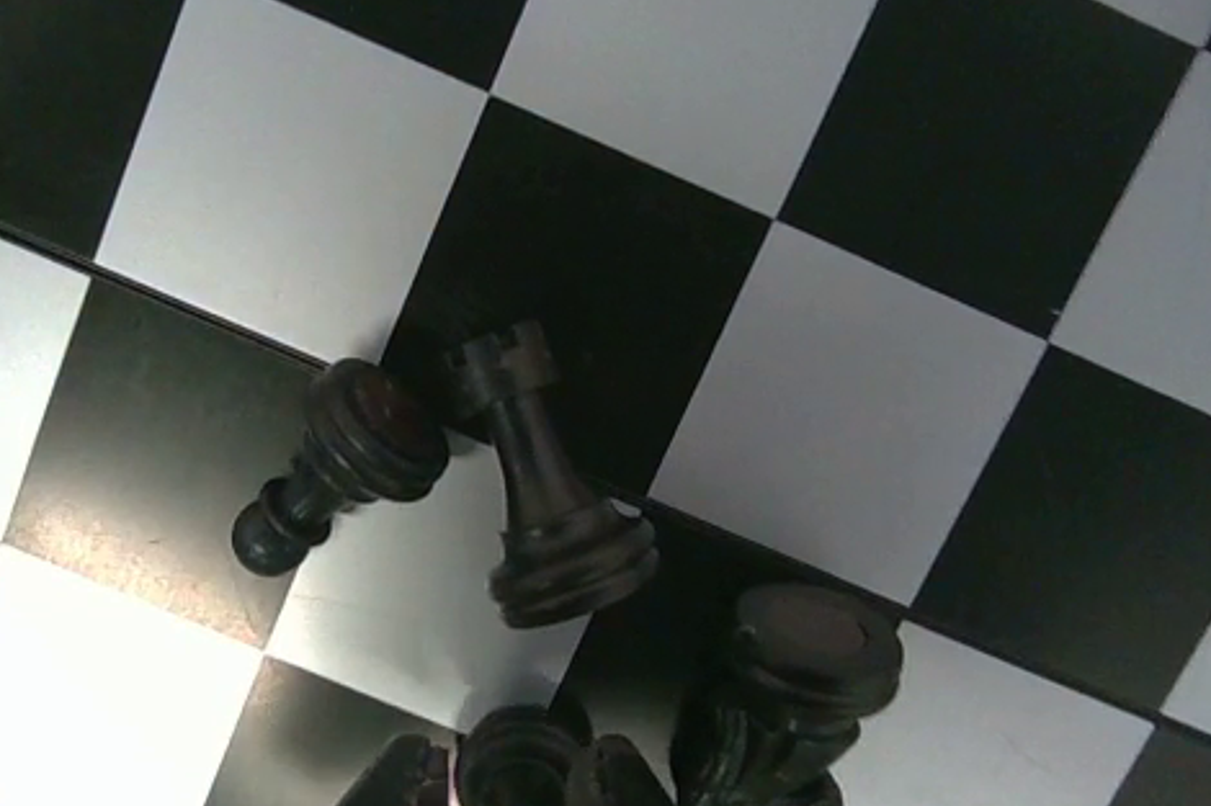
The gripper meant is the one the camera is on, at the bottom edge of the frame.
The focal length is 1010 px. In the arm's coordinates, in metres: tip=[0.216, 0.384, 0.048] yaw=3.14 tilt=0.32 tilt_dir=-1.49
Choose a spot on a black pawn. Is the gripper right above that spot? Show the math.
Black pawn: at (519, 799)
Going straight down, the gripper lands at: (521, 750)
Error right in the picture ~ 0.000 m
Error up in the picture ~ -0.004 m
Picture right, in the arm's axes = (cos(yaw), sin(yaw)) = (cos(3.14), sin(3.14)) = (-1.000, 0.002)
Picture up, in the arm's axes = (-sin(yaw), cos(yaw)) = (-0.002, -1.000)
Move = error right * picture right + error up * picture up = 0.000 * (-1.000, 0.002) + (-0.004) * (-0.002, -1.000) = (0.000, 0.004) m
New position = tip + move = (0.216, 0.384) + (0.000, 0.004) = (0.216, 0.388) m
Length of the move = sqrt(0.000**2 + 0.004**2) = 0.004 m
Lined up (within 0.02 m)? 0.004 < 0.02, so yes
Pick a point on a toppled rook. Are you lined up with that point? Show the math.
Toppled rook: at (544, 495)
Going straight down, the gripper lands at: (521, 750)
Error right in the picture ~ 0.003 m
Error up in the picture ~ 0.026 m
Picture right, in the arm's axes = (cos(yaw), sin(yaw)) = (cos(3.14), sin(3.14)) = (-1.000, 0.002)
Picture up, in the arm's axes = (-sin(yaw), cos(yaw)) = (-0.002, -1.000)
Move = error right * picture right + error up * picture up = 0.003 * (-1.000, 0.002) + 0.026 * (-0.002, -1.000) = (-0.003, -0.026) m
New position = tip + move = (0.216, 0.384) + (-0.003, -0.026) = (0.213, 0.358) m
Length of the move = sqrt((-0.003)**2 + (-0.026)**2) = 0.026 m
Lined up (within 0.02 m)? 0.026 >= 0.02, so no
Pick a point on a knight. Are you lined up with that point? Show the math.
Knight: at (787, 709)
Going straight down, the gripper lands at: (521, 750)
Error right in the picture ~ 0.026 m
Error up in the picture ~ 0.004 m
Picture right, in the arm's axes = (cos(yaw), sin(yaw)) = (cos(3.14), sin(3.14)) = (-1.000, 0.002)
Picture up, in the arm's axes = (-sin(yaw), cos(yaw)) = (-0.002, -1.000)
Move = error right * picture right + error up * picture up = 0.026 * (-1.000, 0.002) + 0.004 * (-0.002, -1.000) = (-0.026, -0.004) m
New position = tip + move = (0.216, 0.384) + (-0.026, -0.004) = (0.190, 0.380) m
Length of the move = sqrt((-0.026)**2 + (-0.004)**2) = 0.026 m
Lined up (within 0.02 m)? 0.026 >= 0.02, so no
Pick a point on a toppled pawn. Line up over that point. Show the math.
Toppled pawn: at (338, 462)
Going straight down, the gripper lands at: (521, 750)
Error right in the picture ~ -0.016 m
Error up in the picture ~ 0.030 m
Picture right, in the arm's axes = (cos(yaw), sin(yaw)) = (cos(3.14), sin(3.14)) = (-1.000, 0.002)
Picture up, in the arm's axes = (-sin(yaw), cos(yaw)) = (-0.002, -1.000)
Move = error right * picture right + error up * picture up = -0.016 * (-1.000, 0.002) + 0.030 * (-0.002, -1.000) = (0.016, -0.030) m
New position = tip + move = (0.216, 0.384) + (0.016, -0.030) = (0.232, 0.354) m
Length of the move = sqrt(0.016**2 + (-0.030)**2) = 0.034 m
Already lined up (within 0.02 m)? 0.034 >= 0.02, so no
